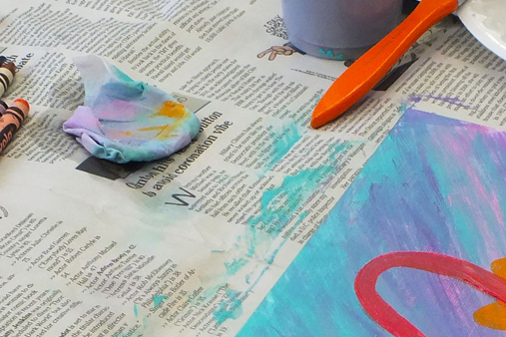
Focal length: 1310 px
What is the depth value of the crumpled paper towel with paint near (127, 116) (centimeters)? Around 65 cm
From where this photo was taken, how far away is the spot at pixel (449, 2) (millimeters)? Around 684 mm
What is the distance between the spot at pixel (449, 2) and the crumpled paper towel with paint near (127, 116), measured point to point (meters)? Around 0.18 m
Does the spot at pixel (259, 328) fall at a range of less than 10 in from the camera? Nope
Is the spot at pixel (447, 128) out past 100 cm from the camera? Nope
